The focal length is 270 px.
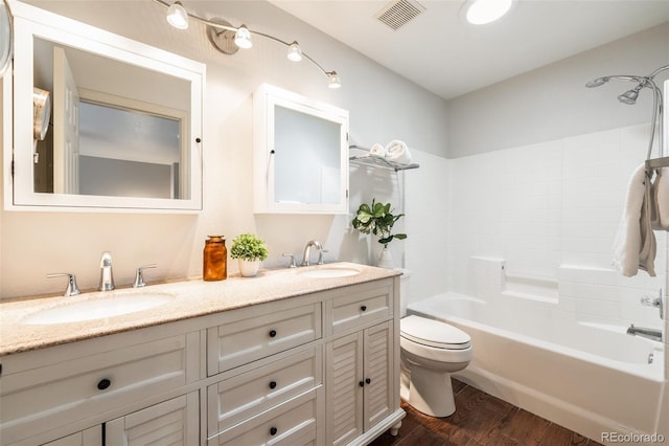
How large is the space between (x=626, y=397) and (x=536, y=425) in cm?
48

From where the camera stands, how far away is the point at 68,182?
1009 millimetres

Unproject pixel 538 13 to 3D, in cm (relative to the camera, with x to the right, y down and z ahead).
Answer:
(128, -131, 170)

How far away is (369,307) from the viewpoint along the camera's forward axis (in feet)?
4.50

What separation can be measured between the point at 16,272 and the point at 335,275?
134 cm

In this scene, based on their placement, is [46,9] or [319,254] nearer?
[46,9]

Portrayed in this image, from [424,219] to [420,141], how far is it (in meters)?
0.75

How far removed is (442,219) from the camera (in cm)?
285

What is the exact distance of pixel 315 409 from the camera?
1149 millimetres

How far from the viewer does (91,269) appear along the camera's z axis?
3.64 feet

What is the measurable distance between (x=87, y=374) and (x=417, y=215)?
2387 millimetres

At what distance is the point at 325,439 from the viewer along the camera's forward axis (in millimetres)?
1178

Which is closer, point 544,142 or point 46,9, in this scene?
point 46,9

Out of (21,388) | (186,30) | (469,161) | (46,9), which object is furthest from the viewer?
(469,161)

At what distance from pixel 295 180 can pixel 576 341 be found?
2371 millimetres

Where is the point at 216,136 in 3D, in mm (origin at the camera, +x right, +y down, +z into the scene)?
(-610, -447, 1403)

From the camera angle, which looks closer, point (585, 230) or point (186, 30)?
point (186, 30)

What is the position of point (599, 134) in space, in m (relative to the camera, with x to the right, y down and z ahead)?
(1.98, -0.66, 2.02)

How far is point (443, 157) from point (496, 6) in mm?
1406

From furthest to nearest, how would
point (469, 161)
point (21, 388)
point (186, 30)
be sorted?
point (469, 161) > point (186, 30) > point (21, 388)

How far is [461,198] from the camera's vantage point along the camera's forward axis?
2824 mm

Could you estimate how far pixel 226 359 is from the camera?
91cm

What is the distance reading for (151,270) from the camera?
1.23 m
